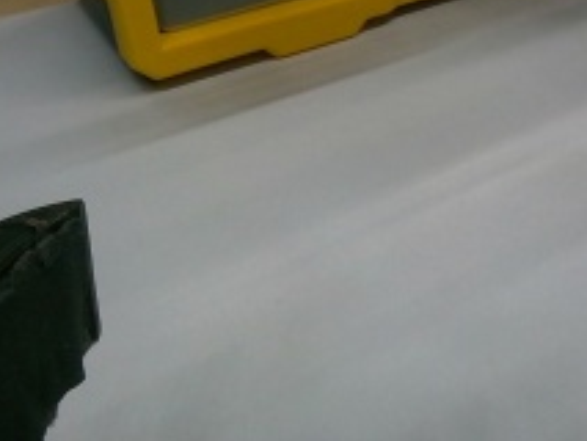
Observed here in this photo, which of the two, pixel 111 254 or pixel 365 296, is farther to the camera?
pixel 111 254

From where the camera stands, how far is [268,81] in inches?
12.25

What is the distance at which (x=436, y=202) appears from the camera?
0.779 feet

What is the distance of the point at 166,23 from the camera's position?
29.3 centimetres

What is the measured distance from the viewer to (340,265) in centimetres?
21.7

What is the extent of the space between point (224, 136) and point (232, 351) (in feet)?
0.386

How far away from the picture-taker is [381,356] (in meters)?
0.188

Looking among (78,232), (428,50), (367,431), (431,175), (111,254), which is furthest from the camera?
(428,50)

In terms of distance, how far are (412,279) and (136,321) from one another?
0.313 ft

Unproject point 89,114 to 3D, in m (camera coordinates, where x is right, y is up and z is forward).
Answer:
(-0.099, 0.052, 0.298)

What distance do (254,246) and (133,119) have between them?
0.354ft

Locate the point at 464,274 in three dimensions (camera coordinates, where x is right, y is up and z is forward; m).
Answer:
(0.061, -0.019, 0.210)

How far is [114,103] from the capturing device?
0.304 meters

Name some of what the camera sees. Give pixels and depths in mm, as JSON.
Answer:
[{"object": "organizer", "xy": [205, 45], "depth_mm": 301}]

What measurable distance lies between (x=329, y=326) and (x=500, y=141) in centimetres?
12.6

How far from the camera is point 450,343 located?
0.190 meters

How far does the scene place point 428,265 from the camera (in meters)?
0.214

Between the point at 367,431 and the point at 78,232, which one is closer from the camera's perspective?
the point at 78,232
